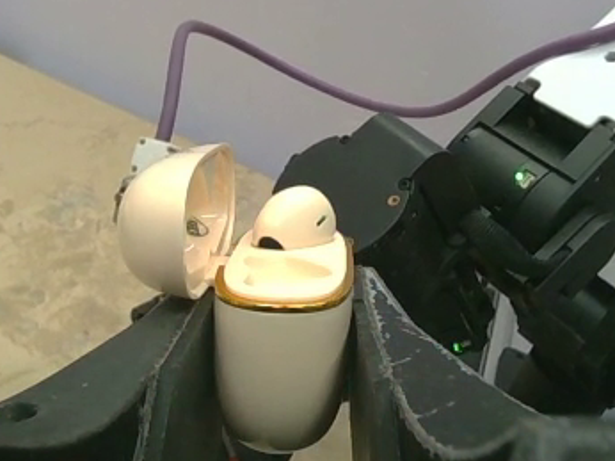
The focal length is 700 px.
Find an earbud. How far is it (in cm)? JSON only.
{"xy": [297, 218], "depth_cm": 13.0}
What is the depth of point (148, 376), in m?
0.085
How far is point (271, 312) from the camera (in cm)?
10.4
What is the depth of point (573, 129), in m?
0.308
